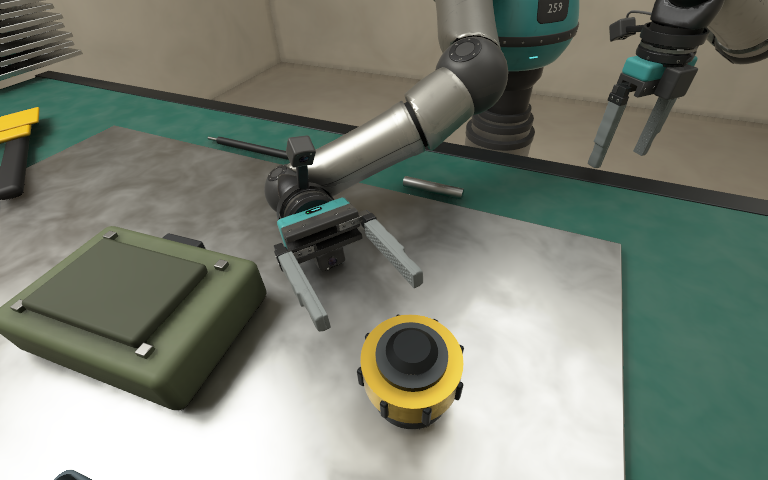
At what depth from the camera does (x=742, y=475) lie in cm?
28.2

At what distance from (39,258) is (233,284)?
309 millimetres

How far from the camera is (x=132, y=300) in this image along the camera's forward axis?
1.065 feet

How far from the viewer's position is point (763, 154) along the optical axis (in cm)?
198.0

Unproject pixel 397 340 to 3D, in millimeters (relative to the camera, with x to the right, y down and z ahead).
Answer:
(10, 77, 285)

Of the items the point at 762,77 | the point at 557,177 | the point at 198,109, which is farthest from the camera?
the point at 762,77

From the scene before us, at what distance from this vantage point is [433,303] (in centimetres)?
39.6

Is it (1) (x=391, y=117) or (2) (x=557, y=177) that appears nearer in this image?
(1) (x=391, y=117)

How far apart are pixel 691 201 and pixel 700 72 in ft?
7.826

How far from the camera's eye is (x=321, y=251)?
405mm

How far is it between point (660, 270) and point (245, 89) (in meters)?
3.053

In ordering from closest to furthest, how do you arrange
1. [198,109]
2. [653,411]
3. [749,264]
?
[653,411] < [749,264] < [198,109]

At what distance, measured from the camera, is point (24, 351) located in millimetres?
369

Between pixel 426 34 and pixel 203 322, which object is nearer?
pixel 203 322

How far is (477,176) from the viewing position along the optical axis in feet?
1.921

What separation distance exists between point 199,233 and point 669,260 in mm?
584

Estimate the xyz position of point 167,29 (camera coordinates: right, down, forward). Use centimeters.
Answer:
(-134.4, -130.7, 232.1)

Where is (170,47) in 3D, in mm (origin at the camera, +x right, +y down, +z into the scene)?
(-1352, -1219, 2368)

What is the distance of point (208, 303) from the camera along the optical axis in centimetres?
33.6

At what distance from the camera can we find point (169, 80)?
2418 millimetres

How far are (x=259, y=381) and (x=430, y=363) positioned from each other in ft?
0.539

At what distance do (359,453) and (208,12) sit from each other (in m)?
3.070

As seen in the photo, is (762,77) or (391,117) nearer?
(391,117)
